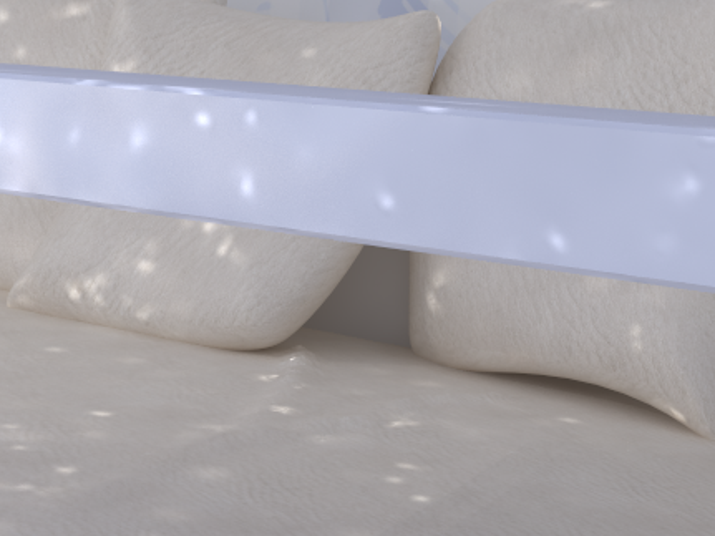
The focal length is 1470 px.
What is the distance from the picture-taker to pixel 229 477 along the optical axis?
4.24 ft

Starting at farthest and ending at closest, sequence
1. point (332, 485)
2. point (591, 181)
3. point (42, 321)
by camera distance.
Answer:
point (42, 321), point (332, 485), point (591, 181)

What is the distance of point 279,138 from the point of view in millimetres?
704

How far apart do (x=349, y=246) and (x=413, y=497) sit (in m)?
0.60

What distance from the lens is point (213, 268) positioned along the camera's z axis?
185 cm

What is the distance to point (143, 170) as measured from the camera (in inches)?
29.3

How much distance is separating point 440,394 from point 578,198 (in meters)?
1.06

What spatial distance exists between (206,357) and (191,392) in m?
0.19

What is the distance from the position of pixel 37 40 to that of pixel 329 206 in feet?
5.38

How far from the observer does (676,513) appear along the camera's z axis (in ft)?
4.28

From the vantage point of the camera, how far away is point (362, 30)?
1.95 m

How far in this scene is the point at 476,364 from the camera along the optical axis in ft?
6.00

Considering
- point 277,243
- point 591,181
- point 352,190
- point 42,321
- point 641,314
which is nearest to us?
point 591,181

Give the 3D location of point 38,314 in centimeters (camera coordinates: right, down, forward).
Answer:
(-44, 6, 201)

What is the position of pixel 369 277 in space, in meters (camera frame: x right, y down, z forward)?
(0.02, 0.01, 2.07)

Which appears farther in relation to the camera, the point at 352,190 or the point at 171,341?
the point at 171,341

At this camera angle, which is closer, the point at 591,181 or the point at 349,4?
the point at 591,181

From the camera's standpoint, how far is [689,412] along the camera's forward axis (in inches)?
62.8

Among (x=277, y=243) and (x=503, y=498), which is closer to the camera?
(x=503, y=498)

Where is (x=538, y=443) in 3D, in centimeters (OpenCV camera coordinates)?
(18, 17, 148)

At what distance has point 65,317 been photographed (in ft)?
6.52

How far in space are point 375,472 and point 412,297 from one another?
1.93 ft

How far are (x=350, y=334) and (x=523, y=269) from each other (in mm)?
393
